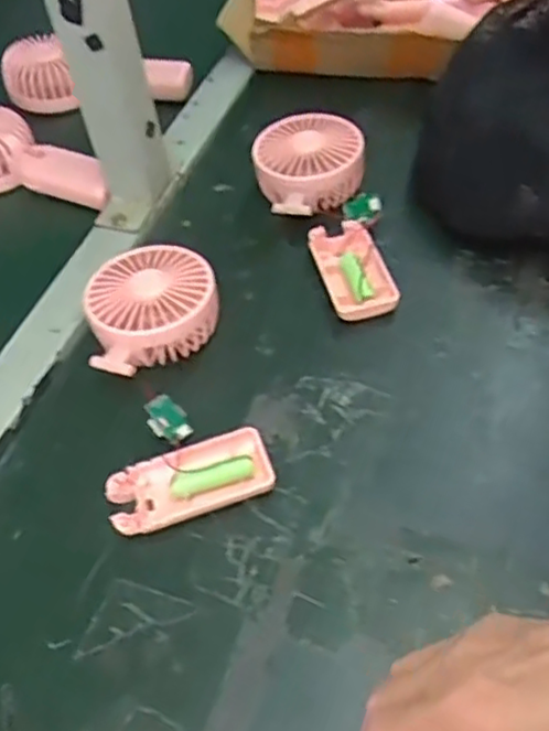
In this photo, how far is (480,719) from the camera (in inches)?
10.07

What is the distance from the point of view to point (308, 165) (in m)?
0.591

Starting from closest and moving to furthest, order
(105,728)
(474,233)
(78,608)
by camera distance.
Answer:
(105,728) < (78,608) < (474,233)

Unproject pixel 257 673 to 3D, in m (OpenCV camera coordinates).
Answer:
(-0.009, 0.156, 0.376)

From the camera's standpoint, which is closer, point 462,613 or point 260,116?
point 462,613

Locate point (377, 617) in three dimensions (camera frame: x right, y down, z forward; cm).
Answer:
(5.3, 13.1, 38.3)

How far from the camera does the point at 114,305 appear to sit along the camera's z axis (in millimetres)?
503

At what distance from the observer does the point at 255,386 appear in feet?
1.655

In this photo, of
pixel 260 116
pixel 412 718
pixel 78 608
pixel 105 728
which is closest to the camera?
pixel 412 718

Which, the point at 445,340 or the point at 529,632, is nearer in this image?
the point at 529,632

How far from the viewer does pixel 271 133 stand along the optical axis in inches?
24.26

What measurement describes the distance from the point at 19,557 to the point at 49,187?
0.351 metres

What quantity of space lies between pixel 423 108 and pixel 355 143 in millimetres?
104

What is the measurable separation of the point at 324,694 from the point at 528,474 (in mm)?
172

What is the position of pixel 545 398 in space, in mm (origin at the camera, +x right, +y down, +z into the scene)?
(172, 21, 466)

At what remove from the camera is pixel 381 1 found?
0.691 meters

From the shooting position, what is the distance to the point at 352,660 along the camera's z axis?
0.370 metres

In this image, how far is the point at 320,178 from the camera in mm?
573

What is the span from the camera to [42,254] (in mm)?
620

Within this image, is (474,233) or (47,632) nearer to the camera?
(47,632)

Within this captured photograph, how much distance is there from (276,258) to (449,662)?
36.1 cm

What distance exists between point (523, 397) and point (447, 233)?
0.543 ft

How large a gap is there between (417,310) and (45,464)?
0.271 meters
